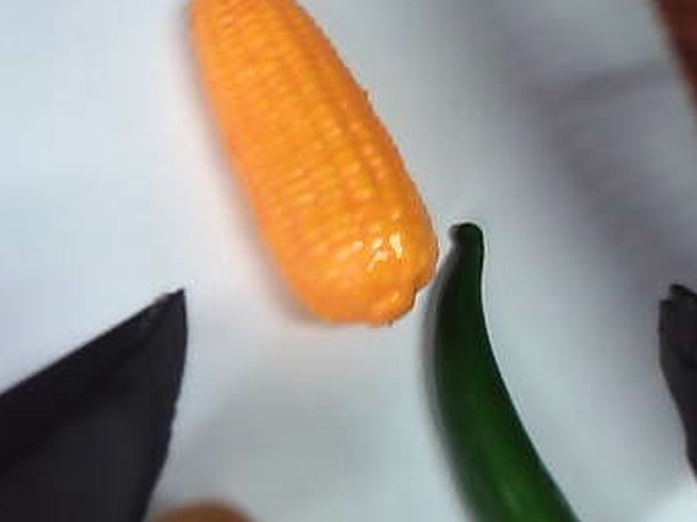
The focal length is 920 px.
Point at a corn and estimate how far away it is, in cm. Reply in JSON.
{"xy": [345, 229], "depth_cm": 26.9}
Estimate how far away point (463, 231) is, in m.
0.339
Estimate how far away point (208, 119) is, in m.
0.329
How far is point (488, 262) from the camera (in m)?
0.350
